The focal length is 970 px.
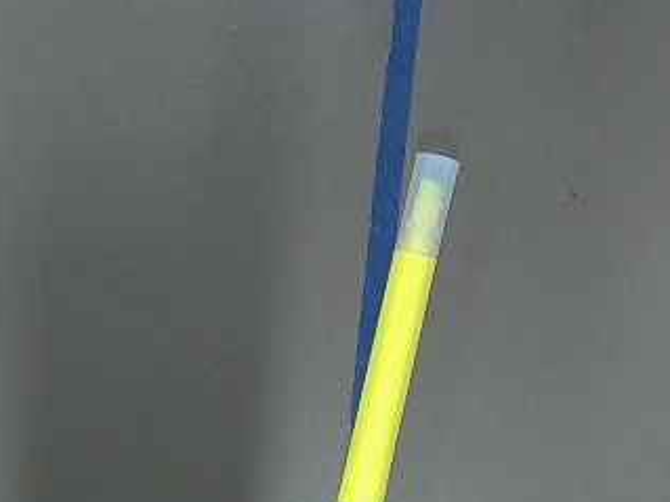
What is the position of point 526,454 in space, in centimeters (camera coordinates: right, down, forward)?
(6.8, 7.3, 35.0)

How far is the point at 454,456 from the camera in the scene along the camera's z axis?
0.352 m

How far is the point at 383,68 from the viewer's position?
0.350 meters

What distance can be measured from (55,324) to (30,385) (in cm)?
2.4

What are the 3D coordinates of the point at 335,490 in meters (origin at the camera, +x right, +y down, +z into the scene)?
(0.000, 0.087, 0.354)

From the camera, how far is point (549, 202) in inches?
13.71

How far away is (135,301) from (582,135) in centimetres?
17.3

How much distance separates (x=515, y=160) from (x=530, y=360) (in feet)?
0.236

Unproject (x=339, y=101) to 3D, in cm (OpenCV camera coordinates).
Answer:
(0.2, -5.4, 35.1)

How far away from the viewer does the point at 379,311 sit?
1.154 feet

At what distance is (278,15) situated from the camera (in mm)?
351

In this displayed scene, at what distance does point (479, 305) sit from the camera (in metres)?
0.350

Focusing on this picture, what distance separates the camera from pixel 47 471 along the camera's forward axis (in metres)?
0.359

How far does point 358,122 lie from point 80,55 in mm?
105

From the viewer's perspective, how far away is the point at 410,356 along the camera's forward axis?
34.3 centimetres

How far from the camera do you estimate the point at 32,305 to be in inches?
14.08

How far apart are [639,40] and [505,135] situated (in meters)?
0.058

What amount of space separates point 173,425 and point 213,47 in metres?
0.139
